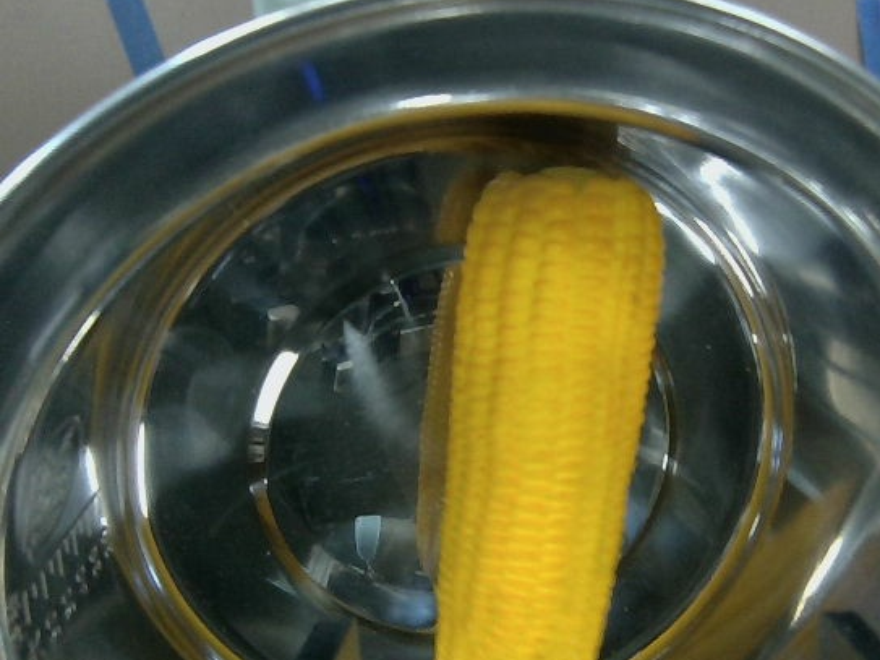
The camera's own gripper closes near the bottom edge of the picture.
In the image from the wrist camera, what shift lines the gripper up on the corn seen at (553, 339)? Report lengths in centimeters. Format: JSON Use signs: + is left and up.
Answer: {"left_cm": 0.6, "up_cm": 6.3}
